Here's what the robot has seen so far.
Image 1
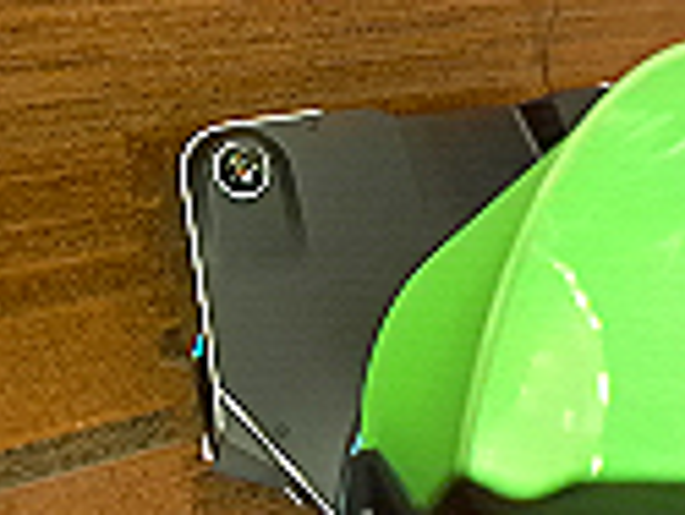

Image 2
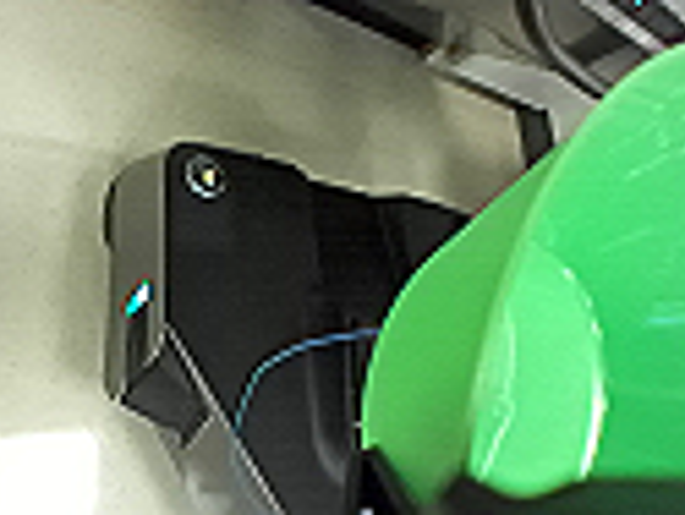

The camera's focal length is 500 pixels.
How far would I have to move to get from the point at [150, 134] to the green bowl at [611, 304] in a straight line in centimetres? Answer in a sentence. The distance separating the point at [150, 134] and the green bowl at [611, 304] is roughly 88.4 cm.
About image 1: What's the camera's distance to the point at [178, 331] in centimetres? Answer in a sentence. Along the camera's viewing axis, the point at [178, 331] is 69.6 cm out.
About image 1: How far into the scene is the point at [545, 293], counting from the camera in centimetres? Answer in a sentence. The depth of the point at [545, 293] is 17.5 cm.
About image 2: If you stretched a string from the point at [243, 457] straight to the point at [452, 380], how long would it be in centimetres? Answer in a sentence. distance from the point at [243, 457] to the point at [452, 380] is roughly 45.6 cm
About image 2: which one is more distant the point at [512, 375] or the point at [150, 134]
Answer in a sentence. Comparing the point at [150, 134] and the point at [512, 375], the more distant object is the point at [150, 134].
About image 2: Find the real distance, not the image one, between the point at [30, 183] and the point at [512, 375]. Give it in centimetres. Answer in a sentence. The distance from the point at [30, 183] to the point at [512, 375] is 81.3 cm.
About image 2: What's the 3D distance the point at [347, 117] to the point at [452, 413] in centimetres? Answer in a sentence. The actual distance between the point at [347, 117] and the point at [452, 413] is close to 121.3 cm.
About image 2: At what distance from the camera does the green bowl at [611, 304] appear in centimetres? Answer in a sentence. The green bowl at [611, 304] lies at roughly 21.1 cm from the camera.
